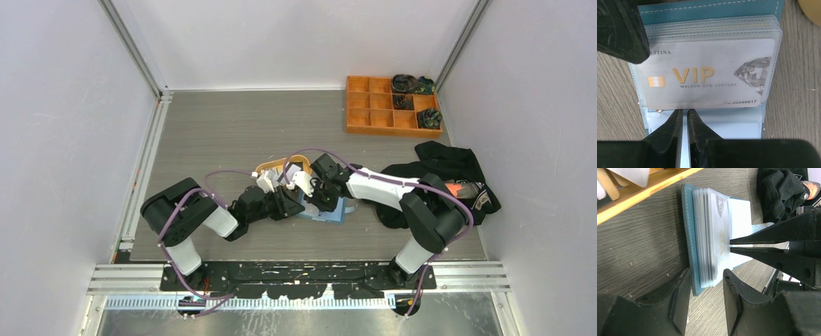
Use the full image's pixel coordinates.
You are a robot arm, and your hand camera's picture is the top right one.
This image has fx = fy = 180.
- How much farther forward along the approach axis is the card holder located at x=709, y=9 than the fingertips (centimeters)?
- Approx. 3.0 cm.
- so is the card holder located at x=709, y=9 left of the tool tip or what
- No.
